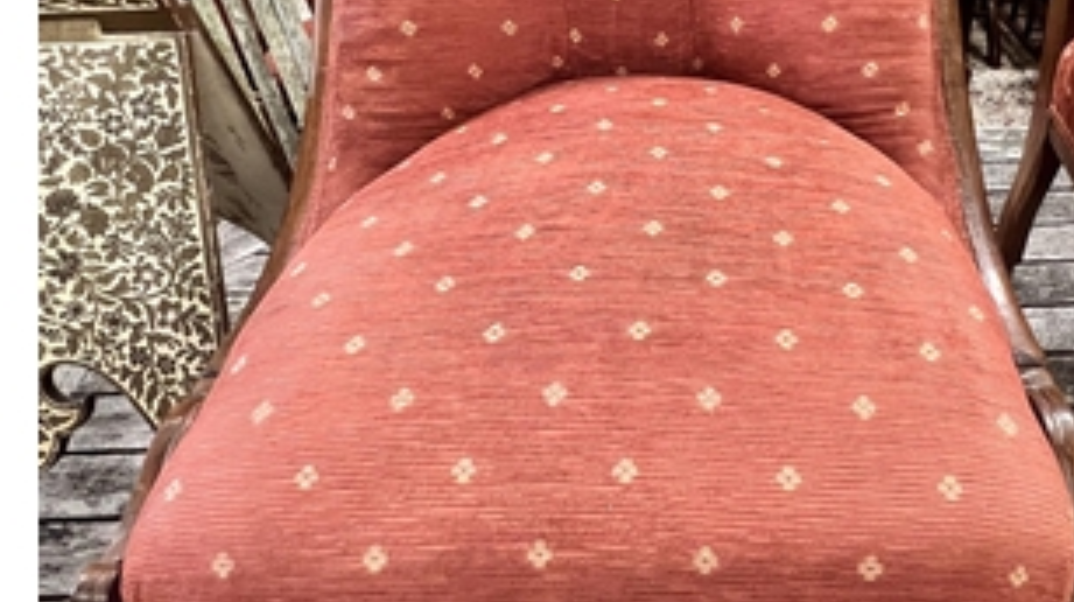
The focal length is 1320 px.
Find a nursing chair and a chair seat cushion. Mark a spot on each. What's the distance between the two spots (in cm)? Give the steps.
Nursing chair: at (624, 92), depth ≈ 91.5 cm
Chair seat cushion: at (613, 428), depth ≈ 66.5 cm
Gap in the image plane ≈ 17.8 cm
Depth gap = 91.5 - 66.5 = 25.0 cm
Straight-line distance = √(gap in the image plane² + depth gap²) = √(17.8² + 25.0²) = 30.7 cm
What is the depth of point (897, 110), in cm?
94.1
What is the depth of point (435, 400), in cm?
67.8
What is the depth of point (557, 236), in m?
0.762
